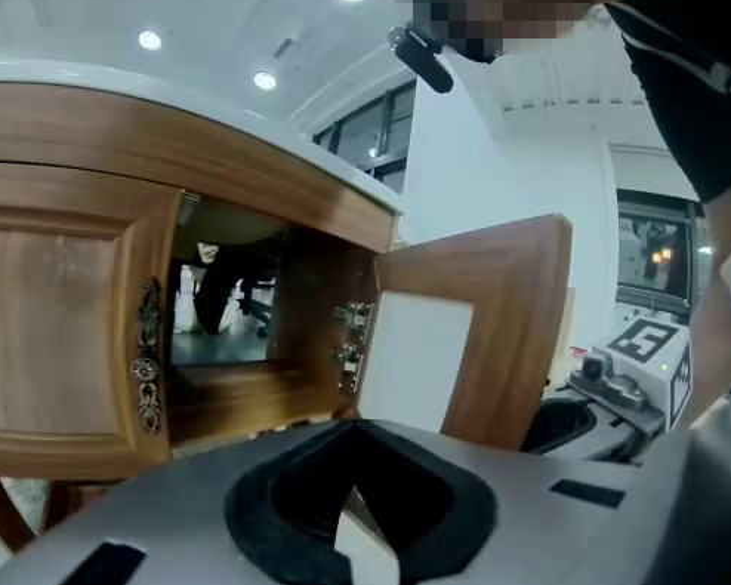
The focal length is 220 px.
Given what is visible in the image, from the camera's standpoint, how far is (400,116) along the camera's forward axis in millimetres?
3480

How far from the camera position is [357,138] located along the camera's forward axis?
412.7 cm

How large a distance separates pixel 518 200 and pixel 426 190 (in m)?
1.149

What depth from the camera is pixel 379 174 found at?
12.201 feet

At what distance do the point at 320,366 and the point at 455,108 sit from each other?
12.066 feet

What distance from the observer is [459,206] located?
2.451 m

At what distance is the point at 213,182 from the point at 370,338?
278 mm

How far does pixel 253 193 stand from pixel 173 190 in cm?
7.4

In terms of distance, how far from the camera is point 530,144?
1.903 metres

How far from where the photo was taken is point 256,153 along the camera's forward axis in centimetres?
19.0

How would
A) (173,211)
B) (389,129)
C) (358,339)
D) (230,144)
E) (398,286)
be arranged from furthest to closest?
(389,129) > (358,339) > (398,286) > (230,144) > (173,211)

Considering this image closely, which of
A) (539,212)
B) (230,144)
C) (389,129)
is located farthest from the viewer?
(389,129)

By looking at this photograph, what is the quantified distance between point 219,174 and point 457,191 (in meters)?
2.840

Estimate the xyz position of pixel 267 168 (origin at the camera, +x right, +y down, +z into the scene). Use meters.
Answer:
(-0.099, -0.129, 0.201)

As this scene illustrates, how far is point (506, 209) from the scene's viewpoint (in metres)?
2.093

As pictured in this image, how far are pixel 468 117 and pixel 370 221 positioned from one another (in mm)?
3314

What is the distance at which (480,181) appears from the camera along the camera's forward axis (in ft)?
7.555

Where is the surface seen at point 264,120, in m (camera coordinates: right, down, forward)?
(-0.102, -0.181, 0.188)

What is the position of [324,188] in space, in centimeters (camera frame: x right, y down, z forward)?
(-4.8, -12.6, 25.4)

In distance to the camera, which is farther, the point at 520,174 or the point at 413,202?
the point at 413,202

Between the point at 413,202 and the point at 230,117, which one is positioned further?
the point at 413,202

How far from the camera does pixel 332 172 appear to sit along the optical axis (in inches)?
10.03

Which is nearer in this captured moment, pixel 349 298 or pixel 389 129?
pixel 349 298
